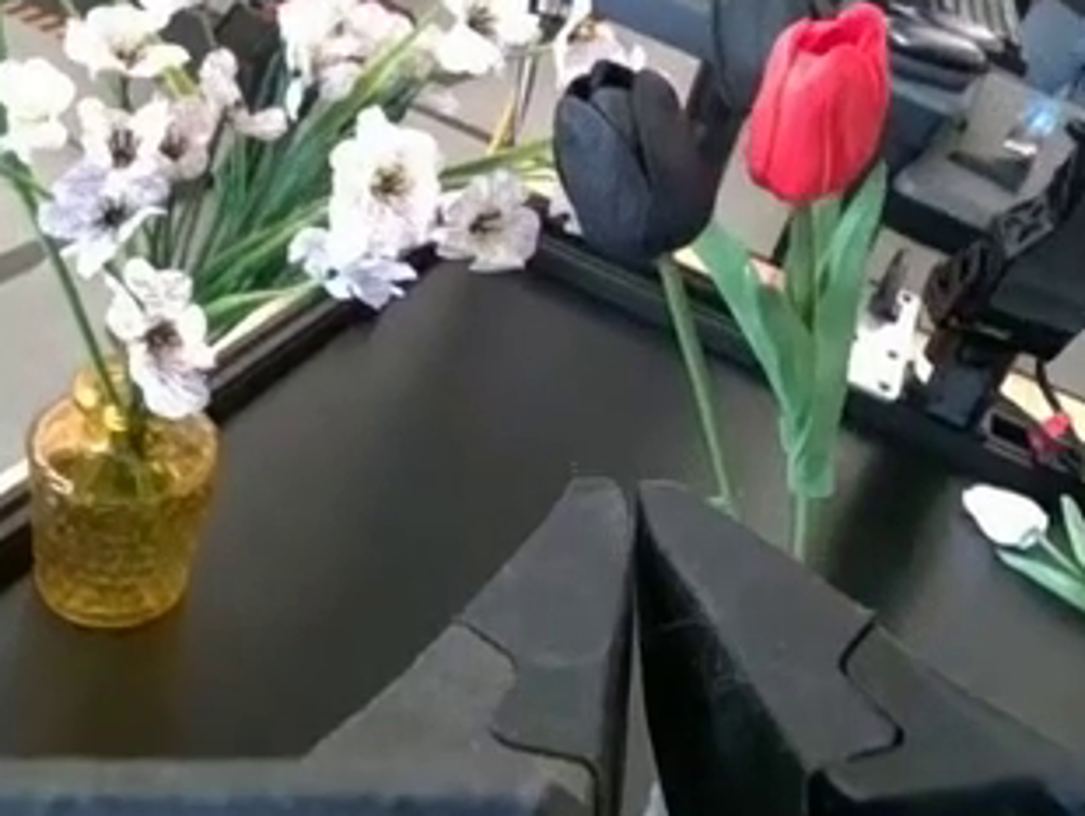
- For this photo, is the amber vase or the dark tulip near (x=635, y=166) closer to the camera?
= dark tulip
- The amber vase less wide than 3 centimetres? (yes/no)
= no
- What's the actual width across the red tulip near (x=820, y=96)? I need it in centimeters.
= 3.2
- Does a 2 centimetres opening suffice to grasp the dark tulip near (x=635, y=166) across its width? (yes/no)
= no
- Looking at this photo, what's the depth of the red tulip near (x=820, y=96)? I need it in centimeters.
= 26.0
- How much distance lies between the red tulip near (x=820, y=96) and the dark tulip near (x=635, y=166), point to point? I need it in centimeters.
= 4.6
